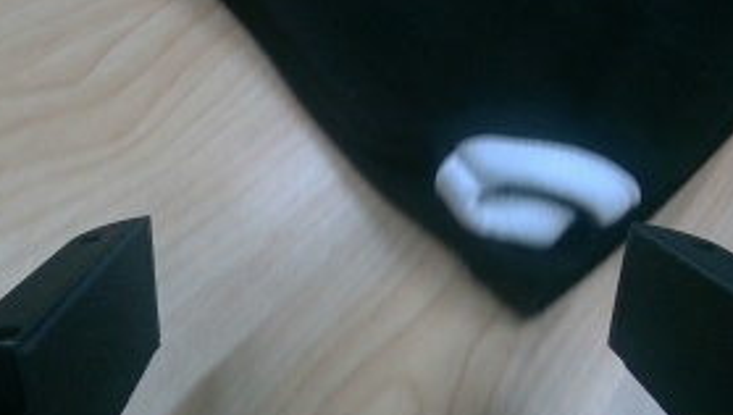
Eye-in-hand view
Along the camera's optical axis, how much farther is the point at column 27, row 166 than the point at column 93, row 379 (centimeters)? Roughly 6.3 cm
Along the camera's optical axis, how much farther is the point at column 398, row 106 than the point at column 313, row 350 (centimeters)? Roughly 3.5 cm
how far between the point at column 27, row 166 and the point at column 398, row 106
[centimeters] Roughly 9.5 cm
Give the depth of the point at column 616, row 263 relative to the camera. [centimeters] Roughly 14.0 cm
How far is the point at column 432, row 177 from me, looking through this camera (centimeters)? Roughly 13.4 cm
